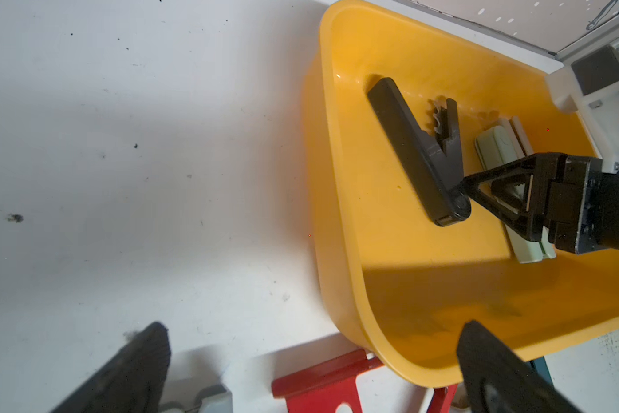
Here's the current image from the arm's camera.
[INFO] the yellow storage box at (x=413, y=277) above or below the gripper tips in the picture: above
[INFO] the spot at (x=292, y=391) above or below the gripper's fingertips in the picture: below
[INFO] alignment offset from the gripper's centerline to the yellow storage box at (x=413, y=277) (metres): right by 0.085 and down by 0.104
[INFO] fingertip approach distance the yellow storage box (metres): 0.122
